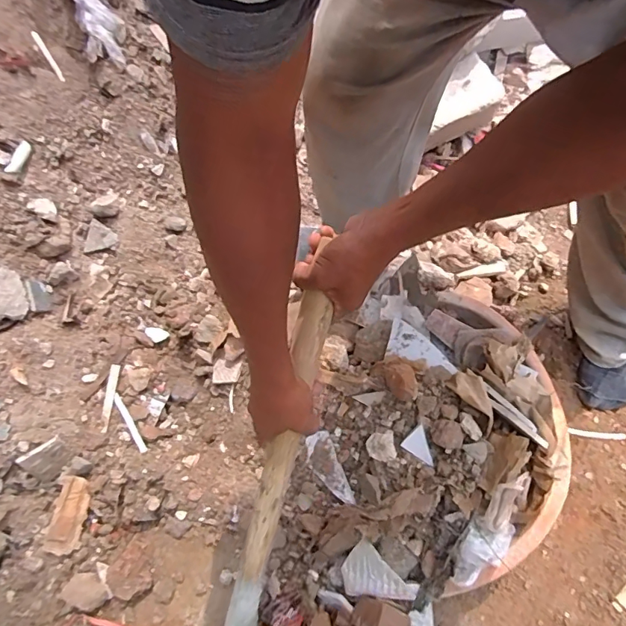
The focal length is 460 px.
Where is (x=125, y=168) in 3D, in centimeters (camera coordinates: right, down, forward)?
(-37.1, -28.5, 91.7)

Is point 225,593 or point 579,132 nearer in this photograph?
point 579,132

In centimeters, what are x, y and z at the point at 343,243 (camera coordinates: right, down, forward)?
(2.9, -6.8, 45.2)

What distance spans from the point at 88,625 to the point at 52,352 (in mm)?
438

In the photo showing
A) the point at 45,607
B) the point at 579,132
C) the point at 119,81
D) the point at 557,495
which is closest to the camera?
the point at 579,132

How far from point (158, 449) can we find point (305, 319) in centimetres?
46.7

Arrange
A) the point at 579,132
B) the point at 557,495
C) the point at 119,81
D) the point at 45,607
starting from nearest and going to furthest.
the point at 579,132, the point at 557,495, the point at 45,607, the point at 119,81

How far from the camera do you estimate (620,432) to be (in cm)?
86.0

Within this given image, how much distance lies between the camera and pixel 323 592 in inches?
26.59

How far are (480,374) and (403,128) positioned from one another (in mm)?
352

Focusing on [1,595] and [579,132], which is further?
[1,595]

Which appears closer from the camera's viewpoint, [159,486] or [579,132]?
[579,132]

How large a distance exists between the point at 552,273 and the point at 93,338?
905 mm

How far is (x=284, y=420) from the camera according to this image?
0.472m

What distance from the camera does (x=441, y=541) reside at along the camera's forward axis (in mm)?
670

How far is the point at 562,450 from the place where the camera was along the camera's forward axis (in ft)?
2.097

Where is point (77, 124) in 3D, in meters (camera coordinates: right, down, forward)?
(-0.452, -0.361, 0.890)

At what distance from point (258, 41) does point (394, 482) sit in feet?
1.949

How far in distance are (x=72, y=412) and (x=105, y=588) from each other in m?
0.281

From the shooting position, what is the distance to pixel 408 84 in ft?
1.790

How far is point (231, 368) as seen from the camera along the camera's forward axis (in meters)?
0.817

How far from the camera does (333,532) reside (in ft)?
2.222

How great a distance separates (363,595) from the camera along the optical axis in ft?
2.189
